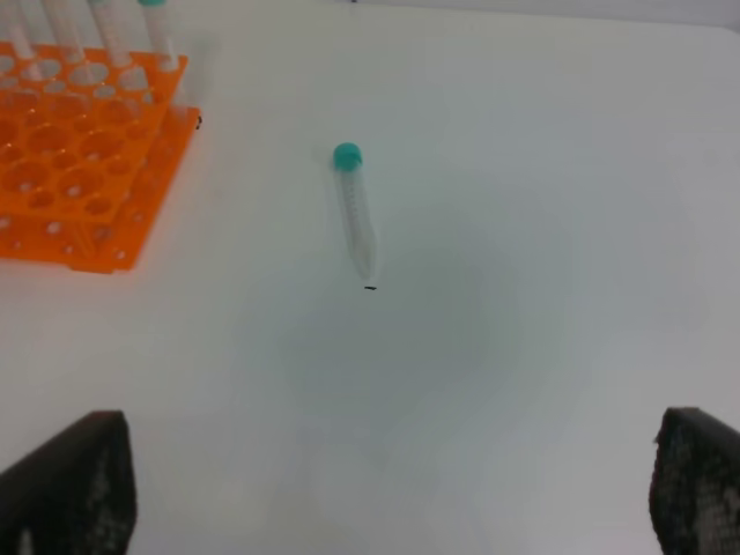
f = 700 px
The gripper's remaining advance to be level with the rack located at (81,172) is 0.351 metres.
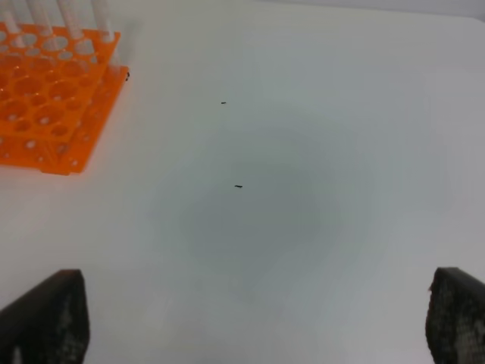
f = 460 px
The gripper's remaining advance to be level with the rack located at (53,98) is 0.369 metres.
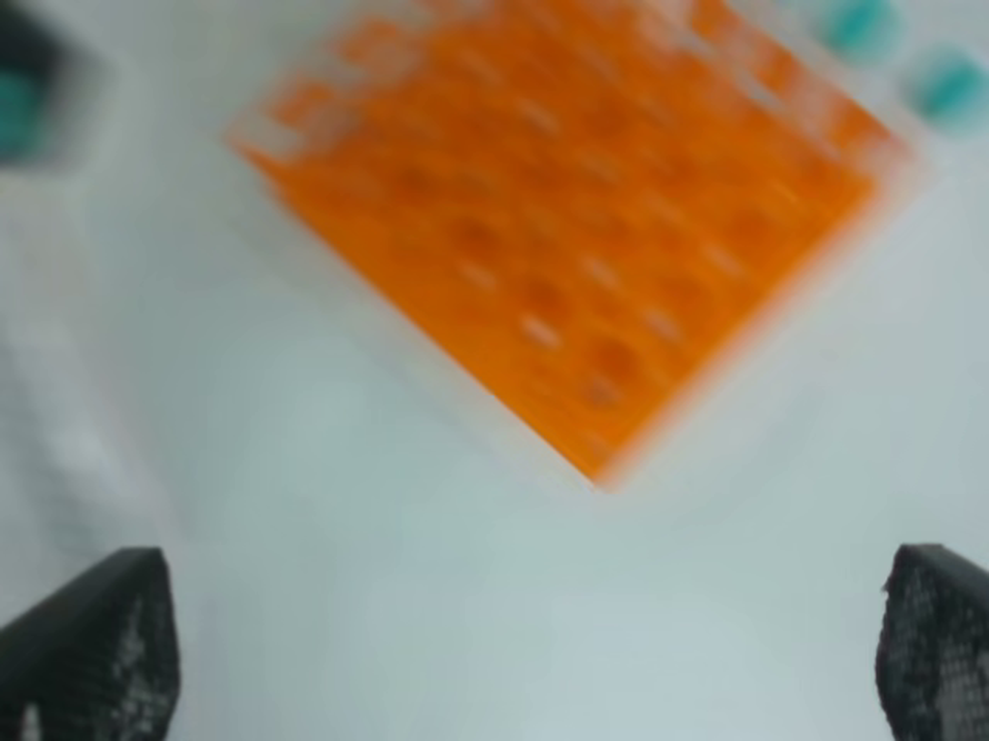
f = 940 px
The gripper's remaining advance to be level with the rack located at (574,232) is 0.242 metres.
